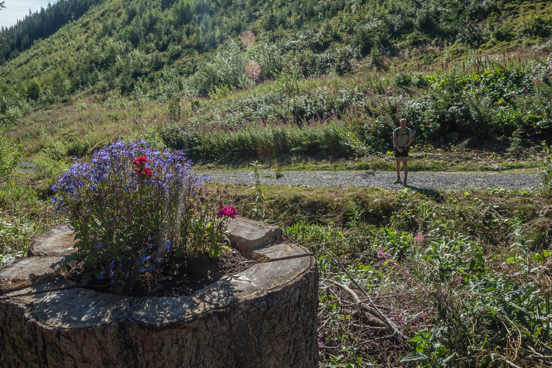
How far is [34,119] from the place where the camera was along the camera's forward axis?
85.7 feet

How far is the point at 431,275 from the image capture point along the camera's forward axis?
8.86 ft

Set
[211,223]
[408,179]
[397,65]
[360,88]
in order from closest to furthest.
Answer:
[211,223] → [408,179] → [360,88] → [397,65]

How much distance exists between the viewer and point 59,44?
5762 centimetres

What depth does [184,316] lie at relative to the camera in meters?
1.65

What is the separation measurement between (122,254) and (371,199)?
4.66 metres

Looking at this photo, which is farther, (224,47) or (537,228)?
(224,47)

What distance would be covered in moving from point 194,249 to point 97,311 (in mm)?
664

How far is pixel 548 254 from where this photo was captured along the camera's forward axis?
3.15 meters

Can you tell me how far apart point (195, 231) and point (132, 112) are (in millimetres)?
20642

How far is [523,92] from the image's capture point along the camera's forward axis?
973 cm

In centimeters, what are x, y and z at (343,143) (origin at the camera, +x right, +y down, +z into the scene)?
(190, -115, 1012)

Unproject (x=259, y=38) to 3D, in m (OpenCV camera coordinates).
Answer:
(-1.49, -13.35, 32.97)

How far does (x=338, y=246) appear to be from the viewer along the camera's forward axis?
464 centimetres

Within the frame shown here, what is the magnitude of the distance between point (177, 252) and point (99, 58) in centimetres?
5030

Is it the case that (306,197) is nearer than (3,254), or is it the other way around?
(3,254)

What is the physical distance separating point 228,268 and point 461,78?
1109cm

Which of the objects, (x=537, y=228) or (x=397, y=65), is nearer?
(x=537, y=228)

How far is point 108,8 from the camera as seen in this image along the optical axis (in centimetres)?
6288

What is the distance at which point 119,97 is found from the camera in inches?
1150

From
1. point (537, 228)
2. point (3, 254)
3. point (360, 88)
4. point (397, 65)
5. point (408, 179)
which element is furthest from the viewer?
point (397, 65)

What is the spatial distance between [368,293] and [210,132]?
35.1 feet

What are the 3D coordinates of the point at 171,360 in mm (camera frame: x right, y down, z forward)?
(-484, 820, 1672)
